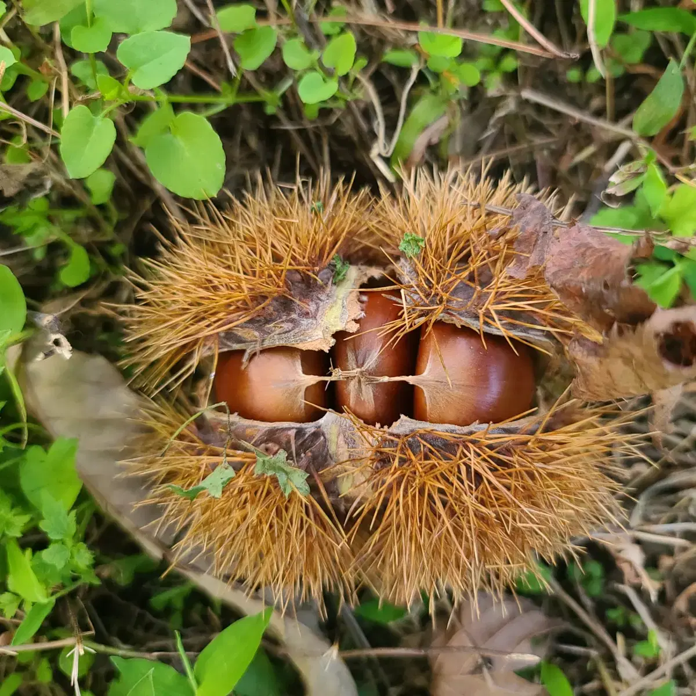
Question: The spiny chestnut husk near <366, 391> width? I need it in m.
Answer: 0.097 metres

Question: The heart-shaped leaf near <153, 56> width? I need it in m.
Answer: 0.014 metres

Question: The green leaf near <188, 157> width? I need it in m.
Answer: 0.018 metres

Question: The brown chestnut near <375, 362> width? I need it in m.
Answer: 0.017 metres

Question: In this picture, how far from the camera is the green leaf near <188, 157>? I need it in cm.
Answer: 20.0 centimetres

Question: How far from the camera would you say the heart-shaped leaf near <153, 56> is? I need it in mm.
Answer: 189 millimetres

